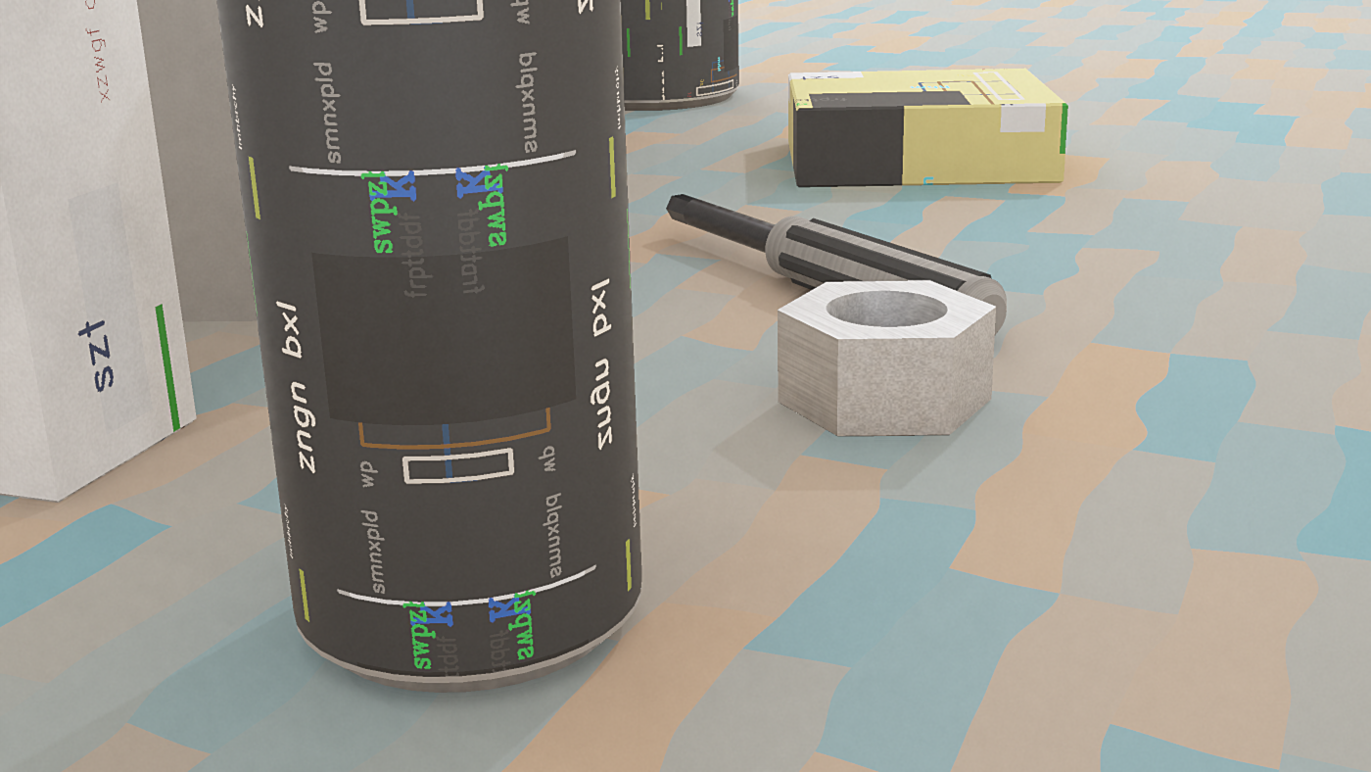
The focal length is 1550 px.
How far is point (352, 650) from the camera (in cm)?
21.7
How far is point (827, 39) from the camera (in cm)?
83.0
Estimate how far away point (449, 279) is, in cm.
19.5
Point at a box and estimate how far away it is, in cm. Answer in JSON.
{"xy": [924, 128], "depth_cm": 49.9}
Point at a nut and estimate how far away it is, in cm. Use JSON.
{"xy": [885, 361], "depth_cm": 30.0}
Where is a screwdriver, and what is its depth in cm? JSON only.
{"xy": [834, 253], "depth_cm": 38.2}
